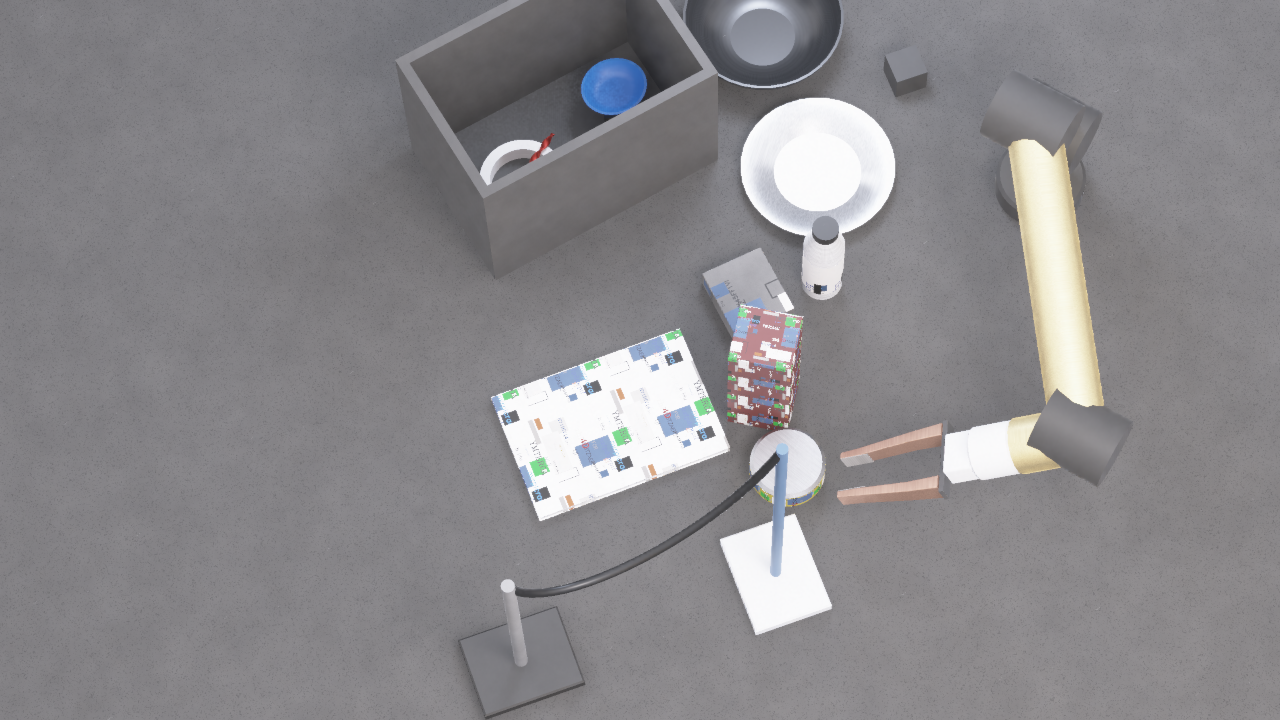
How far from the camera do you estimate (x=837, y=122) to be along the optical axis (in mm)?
3828

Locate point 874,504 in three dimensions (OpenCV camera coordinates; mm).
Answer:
(263, 162, 3655)

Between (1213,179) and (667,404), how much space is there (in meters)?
0.70

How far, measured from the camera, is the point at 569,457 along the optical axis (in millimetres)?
3672

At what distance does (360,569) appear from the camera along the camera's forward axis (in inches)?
143.23

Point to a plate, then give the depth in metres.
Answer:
(817,165), 3.815 metres

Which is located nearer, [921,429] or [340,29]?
[921,429]

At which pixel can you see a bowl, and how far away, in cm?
[613, 86], 381.4 cm

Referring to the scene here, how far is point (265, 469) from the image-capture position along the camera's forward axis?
12.094 feet

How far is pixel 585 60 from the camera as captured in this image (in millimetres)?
3865

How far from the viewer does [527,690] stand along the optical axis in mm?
3564

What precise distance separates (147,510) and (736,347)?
27.50 inches

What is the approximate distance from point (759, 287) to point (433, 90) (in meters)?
0.43

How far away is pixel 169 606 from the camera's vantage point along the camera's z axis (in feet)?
11.90

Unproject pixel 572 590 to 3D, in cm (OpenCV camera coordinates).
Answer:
(-7.1, 24.1, 341.2)

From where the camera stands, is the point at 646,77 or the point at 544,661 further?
the point at 646,77

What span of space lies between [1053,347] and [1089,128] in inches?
12.00

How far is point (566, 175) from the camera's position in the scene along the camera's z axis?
363.4 centimetres
